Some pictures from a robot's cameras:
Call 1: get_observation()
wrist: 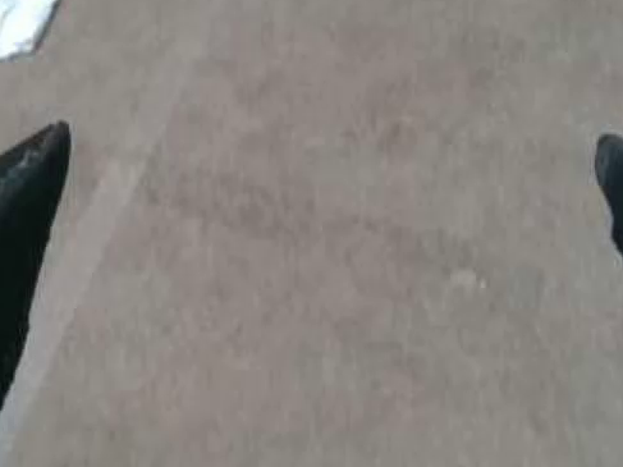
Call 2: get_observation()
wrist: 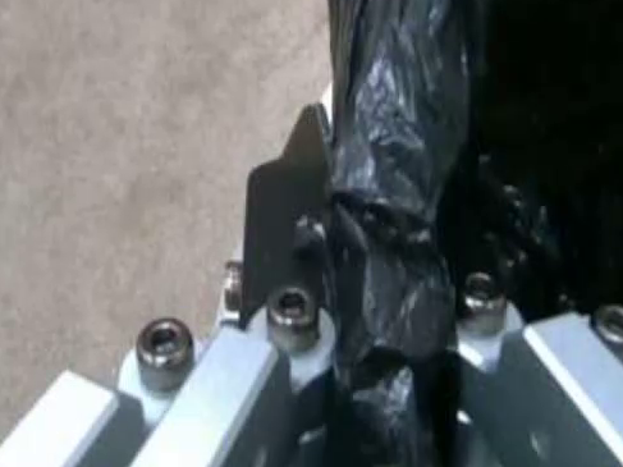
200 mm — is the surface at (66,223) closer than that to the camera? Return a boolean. False
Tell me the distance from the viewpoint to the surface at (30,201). 523 mm.
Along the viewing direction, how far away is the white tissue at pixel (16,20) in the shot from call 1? 808 mm.
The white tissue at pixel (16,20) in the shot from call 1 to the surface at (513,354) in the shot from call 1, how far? 695 mm.
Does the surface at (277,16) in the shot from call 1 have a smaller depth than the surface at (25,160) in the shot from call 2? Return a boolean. False
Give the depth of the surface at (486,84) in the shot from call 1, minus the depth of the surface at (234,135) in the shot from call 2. 114 mm.
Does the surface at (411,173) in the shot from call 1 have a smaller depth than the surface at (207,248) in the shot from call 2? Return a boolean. False
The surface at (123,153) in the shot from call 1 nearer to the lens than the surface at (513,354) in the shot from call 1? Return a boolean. False
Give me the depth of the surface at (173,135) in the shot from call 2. 543 mm.
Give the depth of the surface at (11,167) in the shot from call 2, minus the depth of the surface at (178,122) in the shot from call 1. -151 mm.
